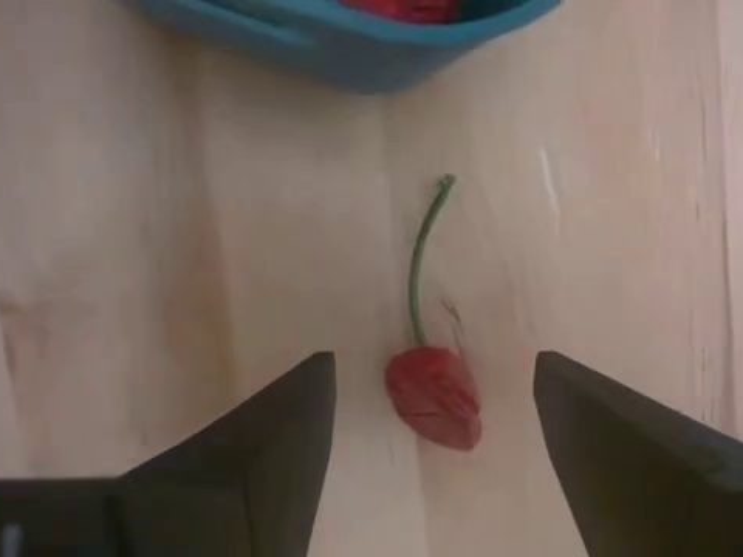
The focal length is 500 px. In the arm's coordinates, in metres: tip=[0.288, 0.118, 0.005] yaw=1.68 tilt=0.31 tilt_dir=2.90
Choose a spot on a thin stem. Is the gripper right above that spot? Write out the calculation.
Thin stem: pixel (446, 183)
Where the gripper would land: (430, 350)
Error right in the image ≈ 0.005 m
Error up in the image ≈ 0.042 m
Image right, in the arm's axes = (cos(yaw), sin(yaw)) = (cos(1.68), sin(1.68)) = (-0.109, 0.994)
Image up, in the arm's axes = (-sin(yaw), cos(yaw)) = (-0.994, -0.109)
Move = error right × image right + error up × image up = 0.005 × (-0.109, 0.994) + 0.042 × (-0.994, -0.109) = (-0.042, 0.000) m
Goal = tip + move = (0.288, 0.118) + (-0.042, 0.000) = (0.246, 0.118) m
Distance to move = √((-0.042)² + 0.000²) = 0.042 m
Lined up (within 0.02 m)? 0.042 ≥ 0.02, so no
